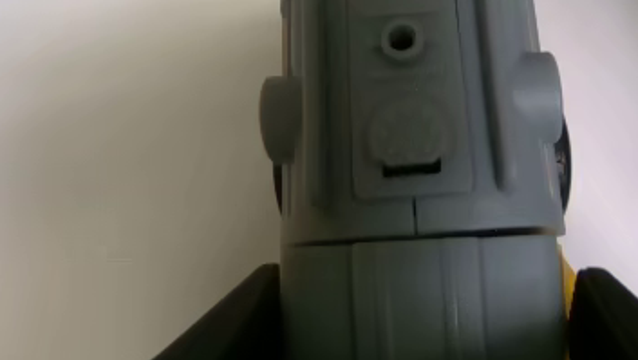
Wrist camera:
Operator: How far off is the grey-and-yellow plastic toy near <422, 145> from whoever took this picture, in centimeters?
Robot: Approximately 8 cm.
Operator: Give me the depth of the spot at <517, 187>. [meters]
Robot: Approximately 0.08 m.
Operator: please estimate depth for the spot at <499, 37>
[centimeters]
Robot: Approximately 8 cm.
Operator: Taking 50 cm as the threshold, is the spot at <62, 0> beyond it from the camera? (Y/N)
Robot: N.
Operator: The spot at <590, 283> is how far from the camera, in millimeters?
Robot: Approximately 84 mm.
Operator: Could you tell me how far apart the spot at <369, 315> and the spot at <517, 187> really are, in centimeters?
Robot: Approximately 3 cm.
